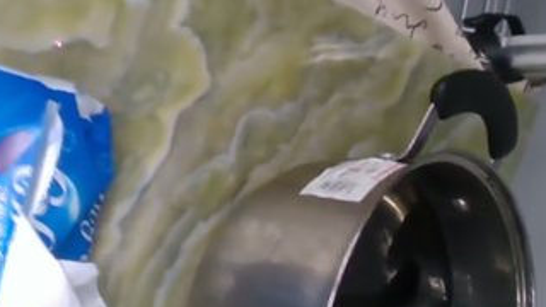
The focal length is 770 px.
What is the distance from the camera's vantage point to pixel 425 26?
25.00 inches

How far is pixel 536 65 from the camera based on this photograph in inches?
26.45

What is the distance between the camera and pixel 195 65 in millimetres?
464

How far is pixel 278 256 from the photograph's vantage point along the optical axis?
1.317 ft

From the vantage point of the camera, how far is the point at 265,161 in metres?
0.512

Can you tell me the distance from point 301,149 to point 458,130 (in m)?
0.203

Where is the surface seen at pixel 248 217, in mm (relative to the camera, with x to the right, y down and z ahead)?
(-14, 37, 441)

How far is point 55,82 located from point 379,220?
262 mm

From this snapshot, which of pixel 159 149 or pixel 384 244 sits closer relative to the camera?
pixel 159 149

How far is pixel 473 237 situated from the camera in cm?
53.2

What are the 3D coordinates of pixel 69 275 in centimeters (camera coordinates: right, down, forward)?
(-9.0, 5.4, 34.2)

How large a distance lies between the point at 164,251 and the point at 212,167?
0.060 meters

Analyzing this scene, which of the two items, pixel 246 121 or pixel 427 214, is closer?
pixel 246 121

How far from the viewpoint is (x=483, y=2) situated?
0.718 metres

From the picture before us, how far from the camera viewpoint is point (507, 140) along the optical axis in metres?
0.501

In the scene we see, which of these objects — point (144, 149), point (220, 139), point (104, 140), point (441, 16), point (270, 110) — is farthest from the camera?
point (441, 16)

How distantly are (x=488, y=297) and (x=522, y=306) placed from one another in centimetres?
2.4

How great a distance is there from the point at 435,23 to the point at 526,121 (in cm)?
17.0

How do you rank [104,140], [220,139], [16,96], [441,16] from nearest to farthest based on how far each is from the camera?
[16,96] < [104,140] < [220,139] < [441,16]

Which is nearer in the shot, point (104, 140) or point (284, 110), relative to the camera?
point (104, 140)

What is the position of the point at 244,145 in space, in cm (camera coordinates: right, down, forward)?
(-1.8, -0.5, 49.7)

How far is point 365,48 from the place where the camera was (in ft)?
1.930

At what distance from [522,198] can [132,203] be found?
0.585 metres
